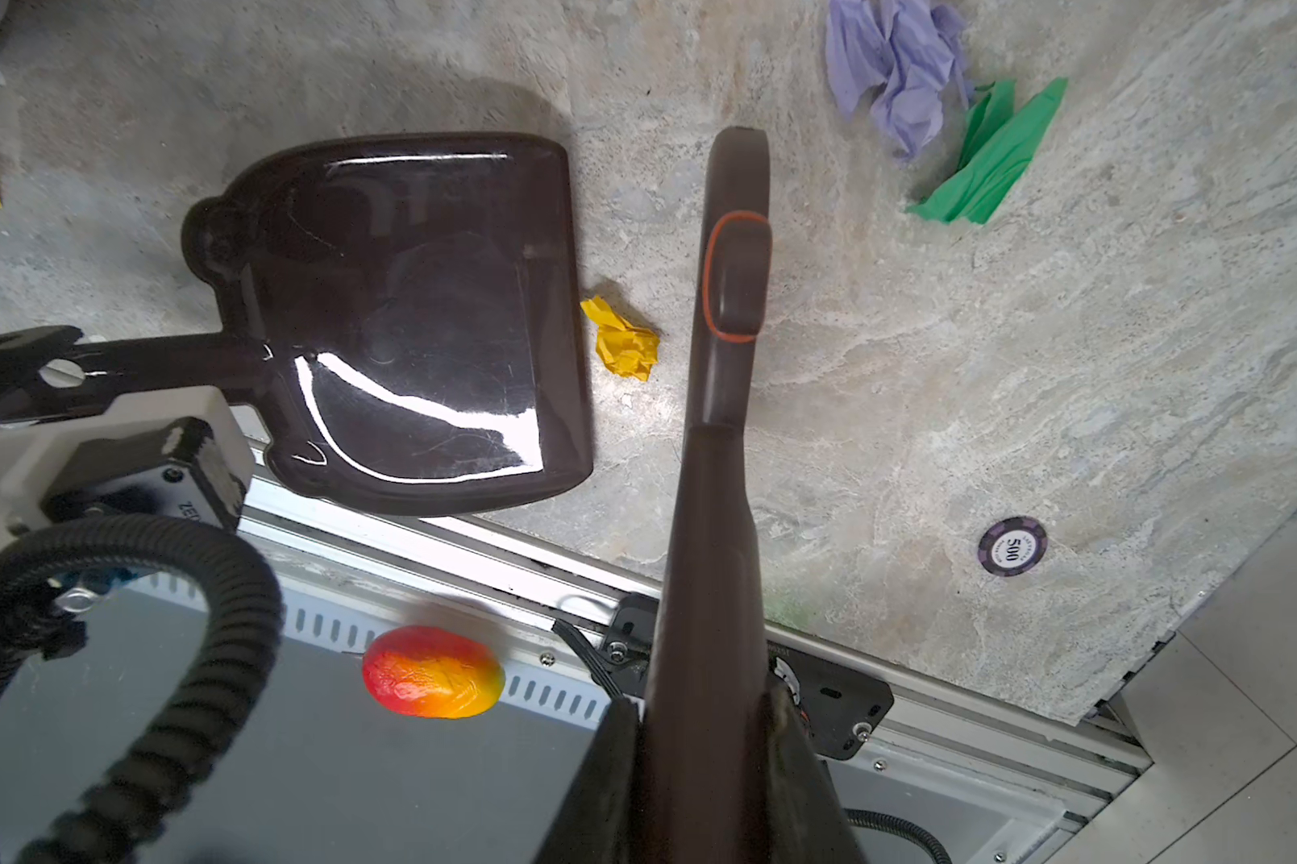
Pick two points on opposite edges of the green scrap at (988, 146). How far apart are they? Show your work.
Physical size ≈ 2.9 cm
Opposite edges: (966, 132), (1024, 169)
Apparent size = √((1024 - 966)² + (169 - 132)²) = 69 px
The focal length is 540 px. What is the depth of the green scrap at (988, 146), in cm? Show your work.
Distance from the camera = focal length × physical size / apparent size = 540 × 2.9 / 69 = 22.7 cm
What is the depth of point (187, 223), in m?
0.211
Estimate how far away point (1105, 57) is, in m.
0.232
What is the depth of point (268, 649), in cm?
9.1
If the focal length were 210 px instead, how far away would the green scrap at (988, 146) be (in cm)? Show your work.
Distance from the camera = focal length × physical size / apparent size = 210 × 2.9 / 69 = 8.8 cm
